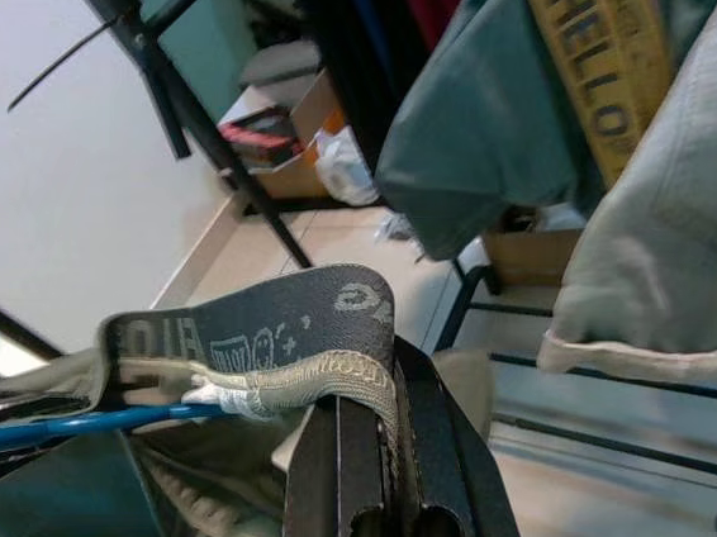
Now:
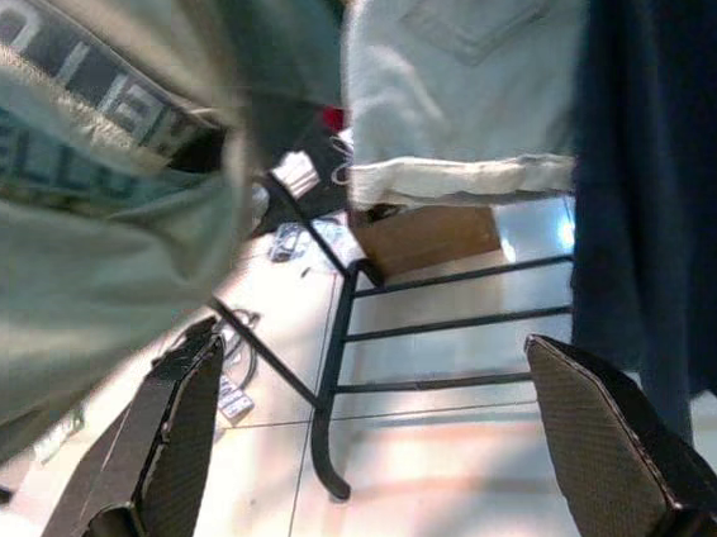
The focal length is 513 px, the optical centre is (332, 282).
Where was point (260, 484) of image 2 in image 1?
hidden
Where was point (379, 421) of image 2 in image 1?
hidden
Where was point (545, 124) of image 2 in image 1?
out of view
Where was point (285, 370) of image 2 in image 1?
hidden
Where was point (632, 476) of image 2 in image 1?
on the gripper
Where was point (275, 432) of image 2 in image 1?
hidden
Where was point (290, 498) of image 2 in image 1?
hidden
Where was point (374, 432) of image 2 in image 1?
hidden
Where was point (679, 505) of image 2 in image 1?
on the gripper
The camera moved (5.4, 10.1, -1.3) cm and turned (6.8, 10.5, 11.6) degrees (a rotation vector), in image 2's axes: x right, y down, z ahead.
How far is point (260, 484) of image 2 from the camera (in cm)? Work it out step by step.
Same point in image 1: hidden, so can't triangulate
Estimated depth ≈ 99.0 cm
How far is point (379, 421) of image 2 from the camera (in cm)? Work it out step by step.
Same point in image 1: hidden, so can't triangulate
Estimated depth ≈ 94.6 cm
